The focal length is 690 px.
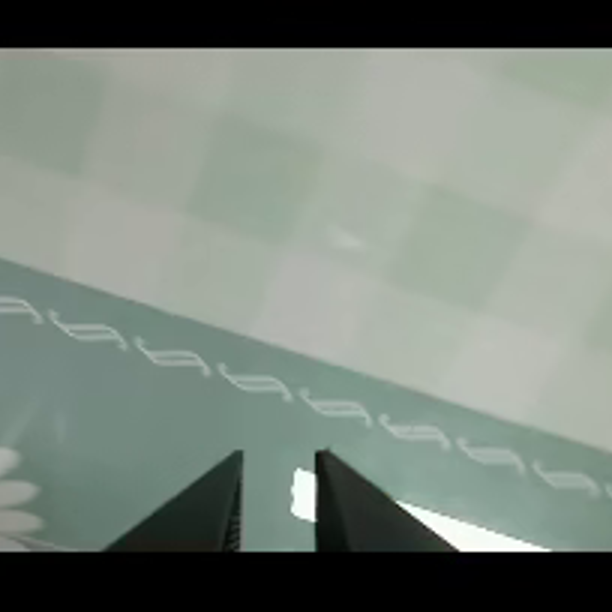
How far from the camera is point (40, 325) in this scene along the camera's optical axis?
26.8cm

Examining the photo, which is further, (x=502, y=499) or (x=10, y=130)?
(x=502, y=499)

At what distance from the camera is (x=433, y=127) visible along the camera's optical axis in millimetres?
238

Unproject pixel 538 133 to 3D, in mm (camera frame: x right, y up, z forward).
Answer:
(78, 58, 238)

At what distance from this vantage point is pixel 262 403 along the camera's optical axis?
28.3cm

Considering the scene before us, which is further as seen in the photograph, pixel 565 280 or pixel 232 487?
pixel 565 280

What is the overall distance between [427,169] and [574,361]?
98mm

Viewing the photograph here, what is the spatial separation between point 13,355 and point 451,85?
19.4 centimetres

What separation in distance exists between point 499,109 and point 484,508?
170 mm

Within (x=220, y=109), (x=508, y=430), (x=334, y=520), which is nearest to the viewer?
(x=334, y=520)

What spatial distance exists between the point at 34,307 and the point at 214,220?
0.08m

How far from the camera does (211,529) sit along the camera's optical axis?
0.14 meters

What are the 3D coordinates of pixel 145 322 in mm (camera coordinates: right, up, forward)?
(-63, -6, 268)

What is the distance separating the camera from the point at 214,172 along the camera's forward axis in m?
0.24

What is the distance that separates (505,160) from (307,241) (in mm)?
73

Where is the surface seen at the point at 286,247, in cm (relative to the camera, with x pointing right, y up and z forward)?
(-0.7, 2.2, 25.5)

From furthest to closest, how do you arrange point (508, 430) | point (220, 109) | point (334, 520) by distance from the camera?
1. point (508, 430)
2. point (220, 109)
3. point (334, 520)

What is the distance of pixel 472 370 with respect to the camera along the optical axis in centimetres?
27.5

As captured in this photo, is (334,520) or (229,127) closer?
(334,520)

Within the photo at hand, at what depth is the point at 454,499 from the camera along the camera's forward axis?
30.3cm

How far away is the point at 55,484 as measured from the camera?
299 millimetres

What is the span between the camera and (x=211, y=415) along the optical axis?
0.28m

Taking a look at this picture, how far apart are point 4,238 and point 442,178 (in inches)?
6.34
